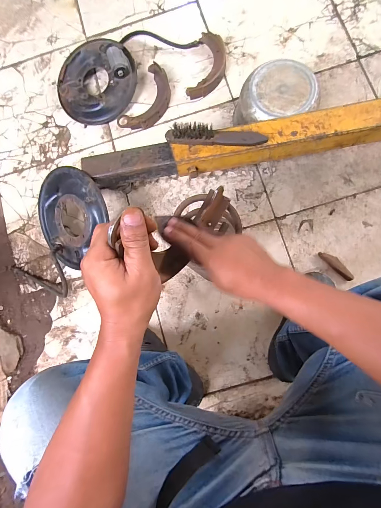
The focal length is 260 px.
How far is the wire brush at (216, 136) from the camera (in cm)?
58.8
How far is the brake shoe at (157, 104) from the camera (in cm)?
80.6
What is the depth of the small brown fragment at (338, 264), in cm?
69.9
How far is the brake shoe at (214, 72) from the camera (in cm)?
80.1
